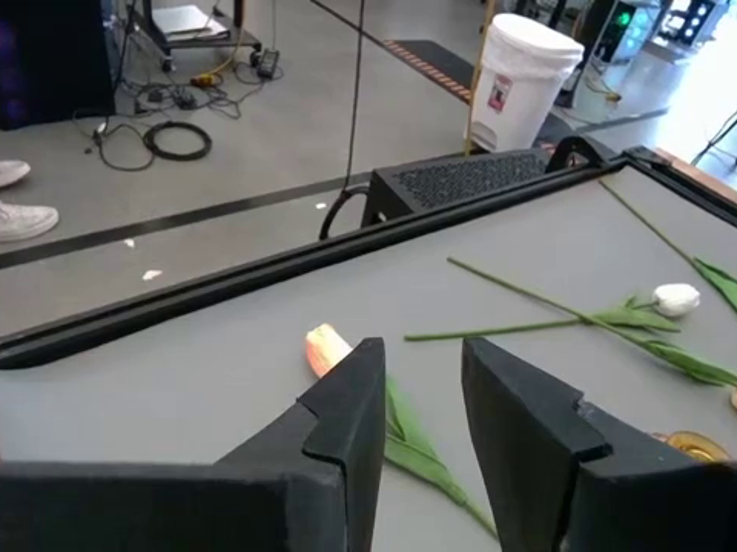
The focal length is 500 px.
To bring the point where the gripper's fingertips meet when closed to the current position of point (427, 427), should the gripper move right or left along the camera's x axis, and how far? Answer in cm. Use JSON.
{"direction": "right", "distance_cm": 3.2}

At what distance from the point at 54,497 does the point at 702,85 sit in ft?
17.521

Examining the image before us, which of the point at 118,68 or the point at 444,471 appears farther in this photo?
the point at 118,68

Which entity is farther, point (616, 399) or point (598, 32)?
point (598, 32)

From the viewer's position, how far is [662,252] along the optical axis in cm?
61.2

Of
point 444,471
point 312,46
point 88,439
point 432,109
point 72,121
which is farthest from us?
point 312,46

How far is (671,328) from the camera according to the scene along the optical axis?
495 mm

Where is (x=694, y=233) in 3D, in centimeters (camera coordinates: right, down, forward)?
(43.7, -5.7, 65.5)

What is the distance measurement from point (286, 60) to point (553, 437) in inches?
127.23

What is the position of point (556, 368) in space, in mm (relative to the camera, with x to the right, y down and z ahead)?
(166, 82, 436)

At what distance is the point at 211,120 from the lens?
230.3cm

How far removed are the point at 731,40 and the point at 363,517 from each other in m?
6.967

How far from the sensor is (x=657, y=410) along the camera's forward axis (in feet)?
1.383

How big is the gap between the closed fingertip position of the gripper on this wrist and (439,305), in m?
0.361

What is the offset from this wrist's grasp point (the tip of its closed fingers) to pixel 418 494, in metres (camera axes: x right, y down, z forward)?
(0.021, 0.125, 0.217)

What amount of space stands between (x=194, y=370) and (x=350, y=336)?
0.411 ft

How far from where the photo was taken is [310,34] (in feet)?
10.965

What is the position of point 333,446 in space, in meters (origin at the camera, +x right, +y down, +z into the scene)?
(-0.004, 0.021, 0.061)

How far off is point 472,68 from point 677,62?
2565 millimetres

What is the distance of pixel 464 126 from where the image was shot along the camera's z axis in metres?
2.736

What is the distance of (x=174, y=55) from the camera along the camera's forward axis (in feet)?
8.812

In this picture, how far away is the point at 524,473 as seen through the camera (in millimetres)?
72

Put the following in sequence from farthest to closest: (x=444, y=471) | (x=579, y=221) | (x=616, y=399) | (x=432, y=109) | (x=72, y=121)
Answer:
(x=432, y=109)
(x=72, y=121)
(x=579, y=221)
(x=616, y=399)
(x=444, y=471)

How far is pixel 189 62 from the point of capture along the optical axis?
2.687 meters

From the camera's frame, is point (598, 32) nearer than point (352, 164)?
No

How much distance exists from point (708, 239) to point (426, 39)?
3511 mm

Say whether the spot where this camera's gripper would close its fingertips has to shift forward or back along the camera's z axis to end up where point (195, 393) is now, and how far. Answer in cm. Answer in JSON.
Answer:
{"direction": "forward", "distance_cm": 23.5}
